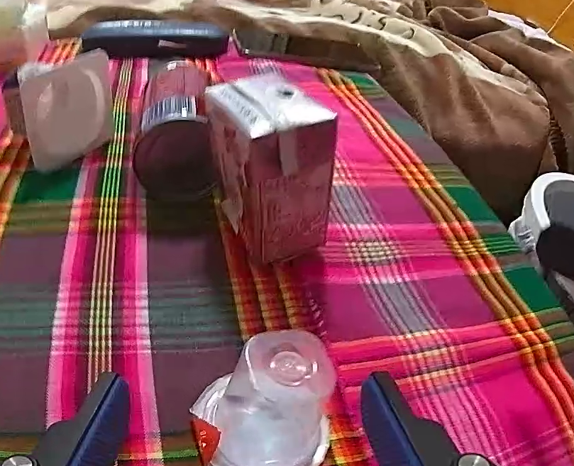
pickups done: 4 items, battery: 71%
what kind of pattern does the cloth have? colourful plaid with stripes
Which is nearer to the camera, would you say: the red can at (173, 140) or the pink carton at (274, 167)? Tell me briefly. the pink carton
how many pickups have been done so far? 4 items have been picked up so far.
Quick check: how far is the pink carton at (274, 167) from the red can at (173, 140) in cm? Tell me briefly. About 6.8 cm, straight-line.
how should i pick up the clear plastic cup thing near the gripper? grip it gently from the sides so the thin plastic doesn't get crushed.
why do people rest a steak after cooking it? resting lets the juices settle back into the meat so it stays moist when you cut it.
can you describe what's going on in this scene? a gripper is reaching over a bright checked cloth with a clear plastic cup-like item between its fingers. further back there's a carton, a can lying on its side and a pale square item. a brown and cream blanket is bunched up behind them.
